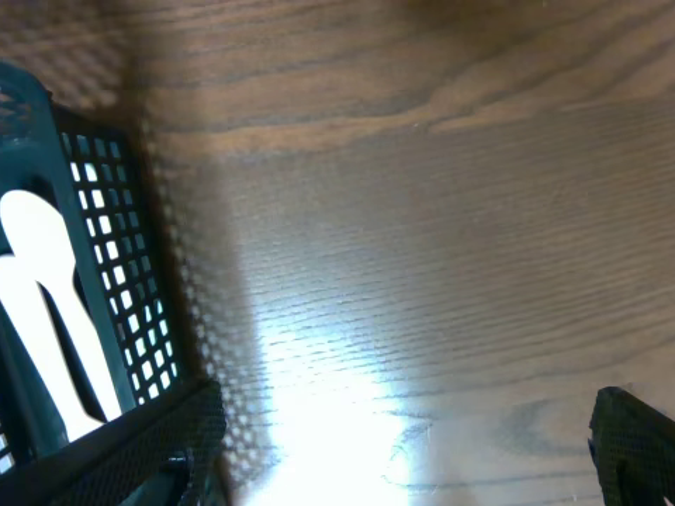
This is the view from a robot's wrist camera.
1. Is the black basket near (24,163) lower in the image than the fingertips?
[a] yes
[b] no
[b] no
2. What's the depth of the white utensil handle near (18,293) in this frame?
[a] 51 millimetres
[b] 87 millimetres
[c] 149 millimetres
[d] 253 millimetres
[d] 253 millimetres
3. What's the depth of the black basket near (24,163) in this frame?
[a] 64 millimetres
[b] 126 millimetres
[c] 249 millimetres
[c] 249 millimetres
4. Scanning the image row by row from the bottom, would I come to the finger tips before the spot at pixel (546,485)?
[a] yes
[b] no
[b] no
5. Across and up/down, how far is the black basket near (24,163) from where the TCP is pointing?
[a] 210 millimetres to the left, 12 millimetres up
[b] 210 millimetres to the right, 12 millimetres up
[a] 210 millimetres to the left, 12 millimetres up
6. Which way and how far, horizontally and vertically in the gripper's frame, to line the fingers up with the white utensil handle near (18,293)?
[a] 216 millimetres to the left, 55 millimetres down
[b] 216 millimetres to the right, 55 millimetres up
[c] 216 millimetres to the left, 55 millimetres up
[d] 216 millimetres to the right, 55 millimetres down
[a] 216 millimetres to the left, 55 millimetres down
